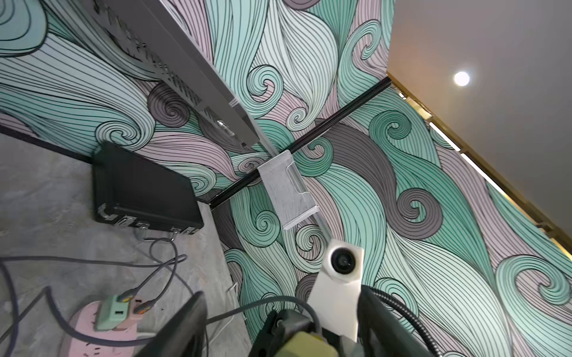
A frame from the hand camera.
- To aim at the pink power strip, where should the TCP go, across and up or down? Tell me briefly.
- You'd go 12.5 in left and 10.0 in down.
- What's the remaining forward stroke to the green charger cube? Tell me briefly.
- 5.6 in along the approach axis.
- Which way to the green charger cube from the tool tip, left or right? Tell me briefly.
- Left, that's it.
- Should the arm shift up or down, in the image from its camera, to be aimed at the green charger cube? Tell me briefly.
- Shift down, then it points at the green charger cube.
